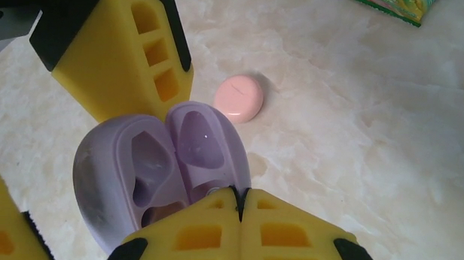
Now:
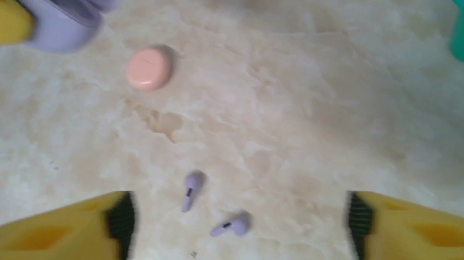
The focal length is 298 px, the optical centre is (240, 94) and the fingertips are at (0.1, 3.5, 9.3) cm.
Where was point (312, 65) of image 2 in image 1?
[448, 132]
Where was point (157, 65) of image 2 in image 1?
[248, 96]
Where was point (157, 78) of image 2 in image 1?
[246, 111]
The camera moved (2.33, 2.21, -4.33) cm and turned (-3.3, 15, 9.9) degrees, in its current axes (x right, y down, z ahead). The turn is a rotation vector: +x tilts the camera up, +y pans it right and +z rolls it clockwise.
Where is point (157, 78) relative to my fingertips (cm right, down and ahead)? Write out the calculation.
Same point in image 1: (246, 111)
Lens distortion: small
Without the rotation = (246, 111) rotated by (3.3, -15, -9.9) degrees = (168, 100)
Disparity in y = 100 - 78 = 22 px
Pixels from centre = 100 - 94 = 6 px
Depth = (focal length * move down - pixels from centre * move ahead) / disparity = (298 * 2.21 - 6 * (-4.33)) / 22 = (658.58 - (-25.98)) / 22 = 684.56 / 22 = 31.1 cm
Right of the camera = (x - centre x) * depth / focal length = (157 - 240) * 31.1 / 298 = -8.7 cm
Down from the camera = (y - centre y) * depth / focal length = (78 - 94) * 31.1 / 298 = -1.7 cm
Offset = (right, down, depth) - fingertips = (-8.7, -1.7, 31.1) - (0.1, 3.5, 9.3) = (-8.8, -5.2, 21.8) cm
Between the fingers? no
